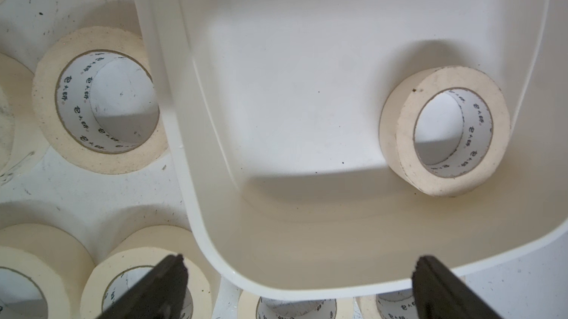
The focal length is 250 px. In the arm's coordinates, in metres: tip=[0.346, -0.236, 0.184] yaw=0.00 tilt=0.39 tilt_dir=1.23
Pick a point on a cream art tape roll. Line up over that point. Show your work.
Cream art tape roll: pixel (449, 177)
Where the gripper would land: (278, 161)
Error right in the picture: about 0.159 m
Error up in the picture: about -0.010 m
Picture right, in the arm's axes = (cos(yaw), sin(yaw)) = (cos(0.00), sin(0.00)) = (1.000, 0.000)
Picture up, in the arm's axes = (-sin(yaw), cos(yaw)) = (0.000, 1.000)
Move = error right * picture right + error up * picture up = 0.159 * (1.000, 0.000) + (-0.010) * (0.000, 1.000) = (0.159, -0.010) m
Target = tip + move = (0.346, -0.236) + (0.159, -0.010) = (0.505, -0.246) m
Distance to move = sqrt(0.159^2 + (-0.010)^2) = 0.159 m
Lined up already (within 0.02 m)? 0.159 >= 0.02, so no
